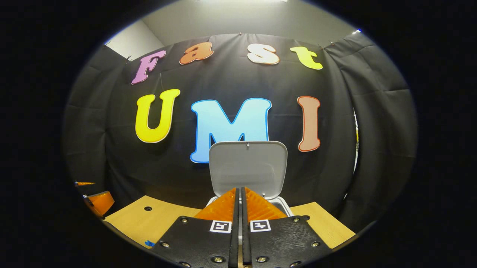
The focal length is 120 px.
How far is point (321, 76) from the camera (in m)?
0.423
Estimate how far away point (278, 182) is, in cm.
25.2
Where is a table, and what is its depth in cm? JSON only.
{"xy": [167, 219], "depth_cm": 40.1}
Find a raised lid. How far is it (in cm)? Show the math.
Position in the image: (248, 165)
Endpoints: (209, 170), (286, 170)
Apparent size = 286 - 209 = 77 px
Actual size ≈ 15.8 cm
Distance from the camera = focal length * actual size / apparent size = 120 * 15.8 / 77 = 24.6 cm
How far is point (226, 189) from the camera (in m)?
0.252
